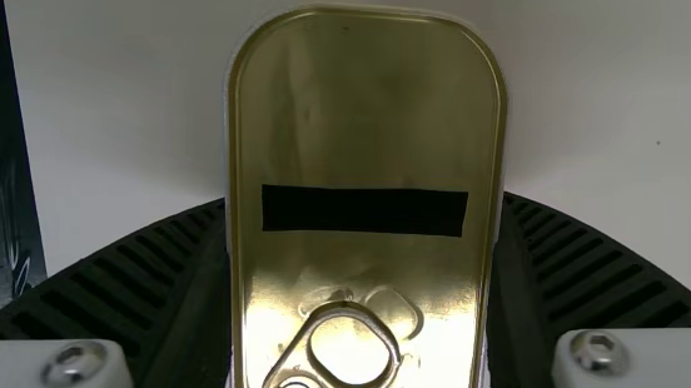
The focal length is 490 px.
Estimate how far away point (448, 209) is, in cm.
10.7
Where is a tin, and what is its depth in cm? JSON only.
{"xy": [364, 125], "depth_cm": 10.2}
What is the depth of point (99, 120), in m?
0.14
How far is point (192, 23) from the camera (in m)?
0.14
